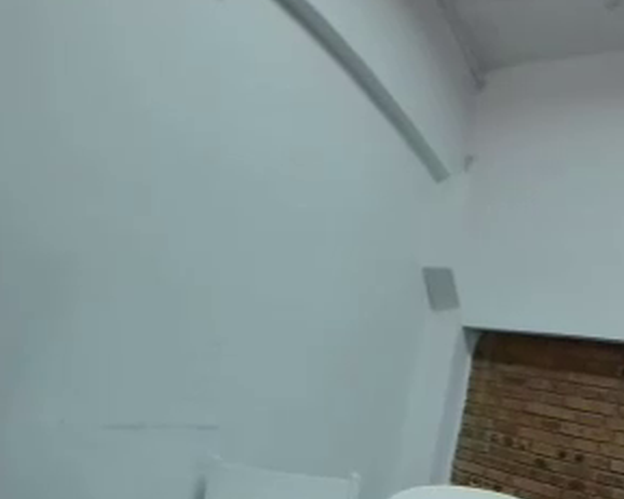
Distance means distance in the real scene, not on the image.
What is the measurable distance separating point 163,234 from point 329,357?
608 millimetres

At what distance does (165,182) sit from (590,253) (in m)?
1.516

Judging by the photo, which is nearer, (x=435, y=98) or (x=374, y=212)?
(x=374, y=212)

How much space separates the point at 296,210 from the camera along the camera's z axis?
0.971 m

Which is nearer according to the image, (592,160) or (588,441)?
(588,441)

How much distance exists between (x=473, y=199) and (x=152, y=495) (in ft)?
5.790

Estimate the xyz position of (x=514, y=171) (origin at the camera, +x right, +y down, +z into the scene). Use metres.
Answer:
(0.985, -0.440, 1.496)

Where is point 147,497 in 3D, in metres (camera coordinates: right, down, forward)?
(-0.397, 0.522, 0.565)

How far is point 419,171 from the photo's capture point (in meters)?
1.479

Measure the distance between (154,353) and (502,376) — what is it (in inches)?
56.65

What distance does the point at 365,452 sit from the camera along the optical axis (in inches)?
42.46

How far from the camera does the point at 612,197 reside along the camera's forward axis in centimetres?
112.4

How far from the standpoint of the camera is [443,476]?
1.211 m

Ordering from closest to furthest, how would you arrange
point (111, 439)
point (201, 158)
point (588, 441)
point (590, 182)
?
point (111, 439) → point (201, 158) → point (588, 441) → point (590, 182)

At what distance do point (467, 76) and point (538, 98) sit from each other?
16.66 inches

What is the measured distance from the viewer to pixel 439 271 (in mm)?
1382

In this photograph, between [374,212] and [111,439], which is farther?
[374,212]

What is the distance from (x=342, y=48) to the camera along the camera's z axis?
1094 mm

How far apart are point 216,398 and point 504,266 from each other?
1304 millimetres

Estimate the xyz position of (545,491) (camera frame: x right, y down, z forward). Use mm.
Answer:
(1004, 988, 916)

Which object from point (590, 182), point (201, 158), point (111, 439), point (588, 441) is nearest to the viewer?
point (111, 439)

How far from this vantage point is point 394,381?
1.241m

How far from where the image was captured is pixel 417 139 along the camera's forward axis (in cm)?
139.0
